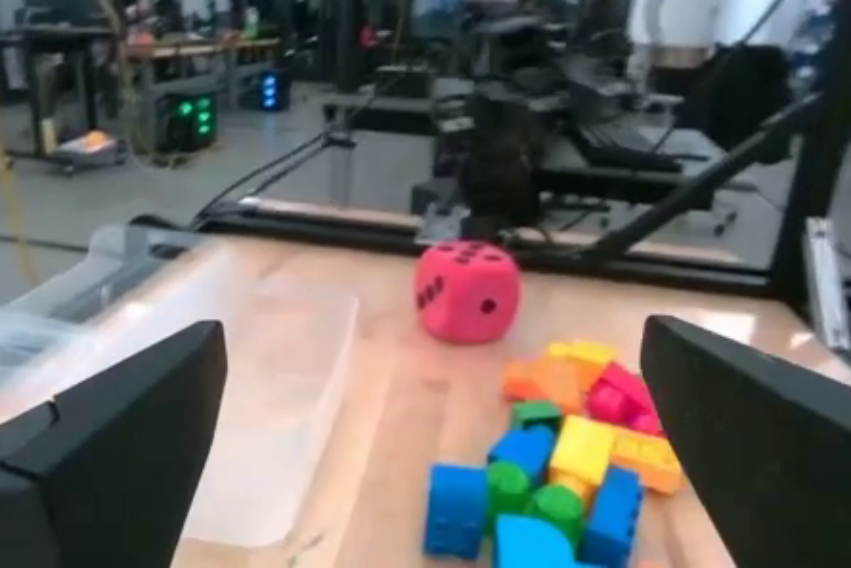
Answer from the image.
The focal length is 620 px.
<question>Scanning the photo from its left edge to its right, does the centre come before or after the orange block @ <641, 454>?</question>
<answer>before</answer>
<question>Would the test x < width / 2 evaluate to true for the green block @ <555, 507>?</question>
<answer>no</answer>
